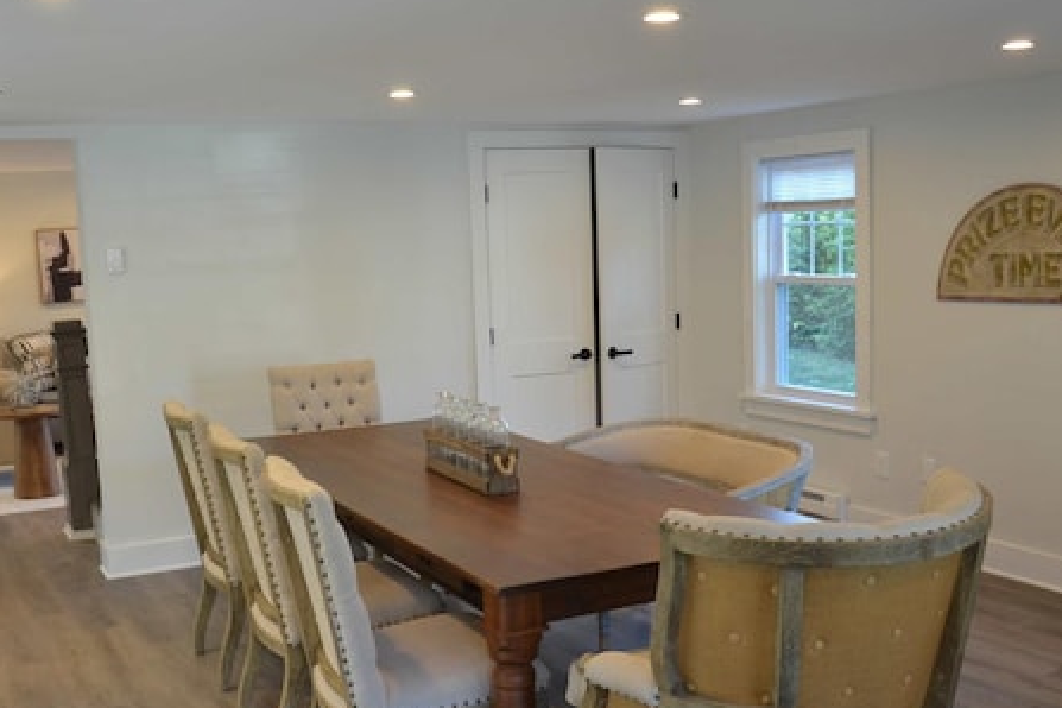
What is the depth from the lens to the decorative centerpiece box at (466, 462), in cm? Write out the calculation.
Edges: (425, 455), (518, 472)
Actual size across the view ~ 30.0 cm
Apparent size = sqrt((518 - 425)**2 + (472 - 455)**2) = 95 px
Focal length ~ 1220 px
Depth = focal length * actual size / apparent size = 1220 * 30.0 / 95 = 385.3 cm
